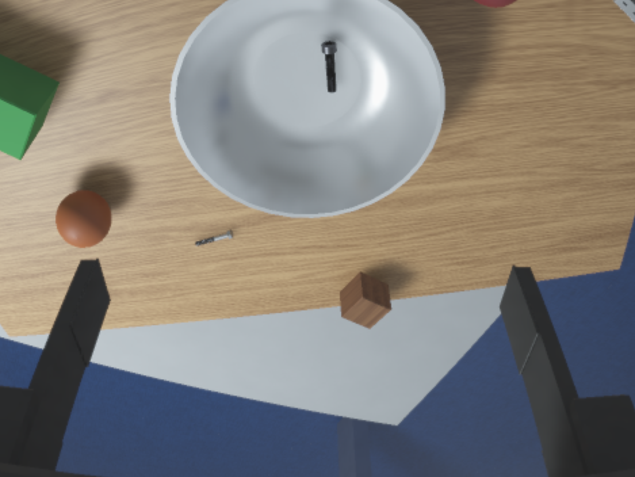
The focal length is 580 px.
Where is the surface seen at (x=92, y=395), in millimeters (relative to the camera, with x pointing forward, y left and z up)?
(1827, 768, -535)

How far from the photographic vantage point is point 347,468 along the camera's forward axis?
1754 millimetres

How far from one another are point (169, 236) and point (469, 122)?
0.795 ft

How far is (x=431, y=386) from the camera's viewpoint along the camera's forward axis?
0.598 m

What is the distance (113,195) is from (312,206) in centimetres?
15.5

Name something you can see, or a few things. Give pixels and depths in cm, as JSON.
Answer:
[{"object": "cube", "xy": [364, 300], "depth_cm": 45.6}, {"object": "bowl", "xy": [286, 109], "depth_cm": 36.9}, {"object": "bolt", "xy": [329, 60], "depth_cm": 33.9}]

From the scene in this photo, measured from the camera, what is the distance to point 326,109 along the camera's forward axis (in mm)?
370

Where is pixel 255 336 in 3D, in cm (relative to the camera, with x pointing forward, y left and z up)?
(53.3, 5.8, -9.2)

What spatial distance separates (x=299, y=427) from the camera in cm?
196.4

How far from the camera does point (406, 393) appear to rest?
605mm

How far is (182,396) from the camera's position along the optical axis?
1.823 m

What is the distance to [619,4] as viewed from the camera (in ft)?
1.030

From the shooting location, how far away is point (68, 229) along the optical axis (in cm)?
38.4

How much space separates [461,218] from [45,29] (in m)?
0.330
